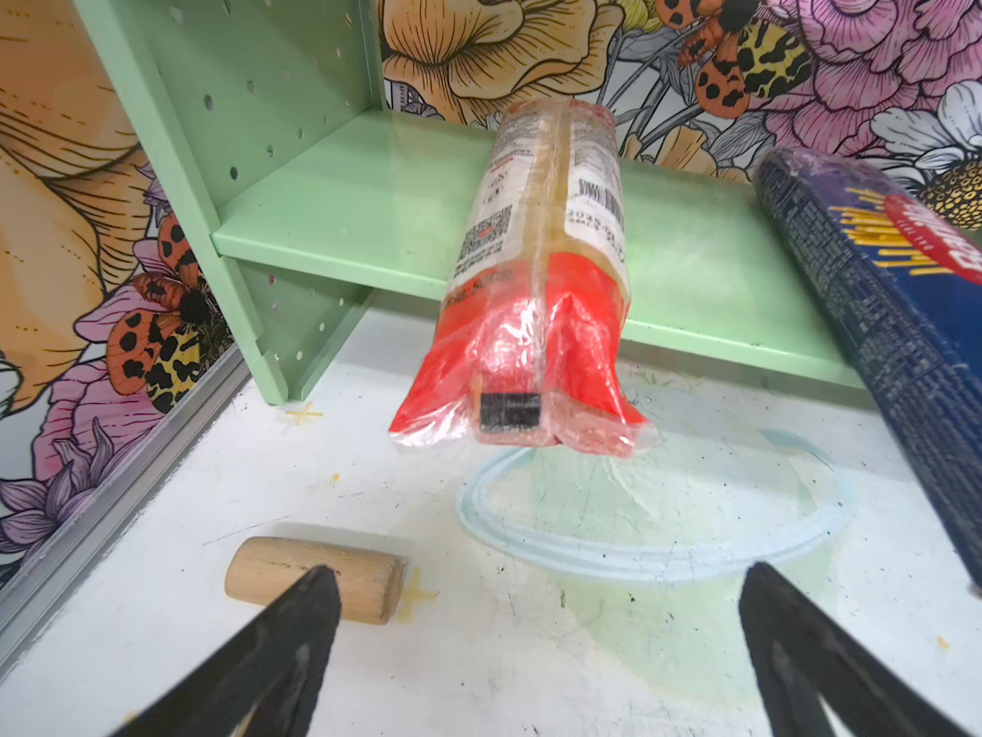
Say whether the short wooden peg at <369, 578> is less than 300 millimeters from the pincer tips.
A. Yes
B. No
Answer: A. Yes
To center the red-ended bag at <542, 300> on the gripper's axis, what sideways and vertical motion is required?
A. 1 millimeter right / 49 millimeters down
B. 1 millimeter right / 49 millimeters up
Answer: B. 1 millimeter right / 49 millimeters up
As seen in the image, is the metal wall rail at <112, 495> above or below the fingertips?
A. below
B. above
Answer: B. above
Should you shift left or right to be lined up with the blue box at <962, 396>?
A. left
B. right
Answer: B. right
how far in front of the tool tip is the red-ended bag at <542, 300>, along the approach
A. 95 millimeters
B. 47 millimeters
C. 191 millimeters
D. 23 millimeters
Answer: B. 47 millimeters
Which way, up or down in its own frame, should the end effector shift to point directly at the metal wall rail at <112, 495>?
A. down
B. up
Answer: A. down
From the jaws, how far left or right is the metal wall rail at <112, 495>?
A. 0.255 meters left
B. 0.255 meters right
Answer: A. 0.255 meters left
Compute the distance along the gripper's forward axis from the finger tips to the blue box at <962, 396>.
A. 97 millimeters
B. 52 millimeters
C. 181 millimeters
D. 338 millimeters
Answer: B. 52 millimeters
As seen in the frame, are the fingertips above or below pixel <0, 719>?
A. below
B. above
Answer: B. above
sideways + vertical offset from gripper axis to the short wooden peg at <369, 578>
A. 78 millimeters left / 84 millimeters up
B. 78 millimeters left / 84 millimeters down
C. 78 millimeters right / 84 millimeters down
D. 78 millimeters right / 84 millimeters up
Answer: B. 78 millimeters left / 84 millimeters down
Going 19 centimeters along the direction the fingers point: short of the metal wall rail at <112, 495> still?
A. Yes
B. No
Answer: B. No
